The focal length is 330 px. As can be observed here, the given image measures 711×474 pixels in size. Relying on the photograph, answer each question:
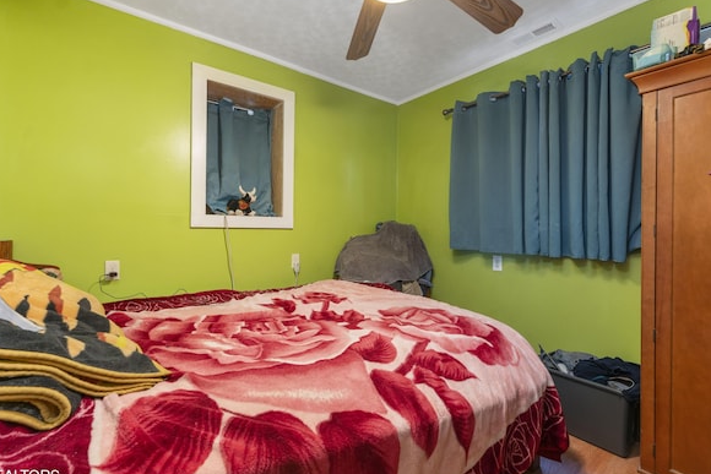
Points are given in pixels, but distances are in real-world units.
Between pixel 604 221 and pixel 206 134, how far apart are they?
247 cm

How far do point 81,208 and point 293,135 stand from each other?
1441 millimetres

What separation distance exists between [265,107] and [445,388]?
95.8 inches

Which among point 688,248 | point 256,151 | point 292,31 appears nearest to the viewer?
point 688,248

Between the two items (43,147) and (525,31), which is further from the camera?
(525,31)

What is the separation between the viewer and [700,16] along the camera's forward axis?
170 centimetres

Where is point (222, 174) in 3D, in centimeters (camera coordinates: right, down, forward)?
(-98, -46, 241)

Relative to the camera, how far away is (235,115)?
2.51 metres

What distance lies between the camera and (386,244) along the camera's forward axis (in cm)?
281

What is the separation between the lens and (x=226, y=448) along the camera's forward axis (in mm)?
578

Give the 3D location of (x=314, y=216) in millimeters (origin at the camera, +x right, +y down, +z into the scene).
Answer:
(-343, -170, 2711)

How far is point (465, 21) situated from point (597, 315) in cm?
194

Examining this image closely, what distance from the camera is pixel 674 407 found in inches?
53.8

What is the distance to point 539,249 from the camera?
87.1 inches

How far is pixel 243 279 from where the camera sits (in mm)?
2351

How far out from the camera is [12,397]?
21.5 inches

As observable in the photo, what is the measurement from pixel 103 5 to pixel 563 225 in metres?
2.97

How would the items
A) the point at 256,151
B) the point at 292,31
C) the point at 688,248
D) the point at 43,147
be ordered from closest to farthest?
the point at 688,248 < the point at 43,147 < the point at 292,31 < the point at 256,151

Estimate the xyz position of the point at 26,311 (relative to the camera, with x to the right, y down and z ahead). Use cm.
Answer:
(-87, 20, 84)

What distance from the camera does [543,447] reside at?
1.29 meters

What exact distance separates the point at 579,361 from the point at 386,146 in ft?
7.37
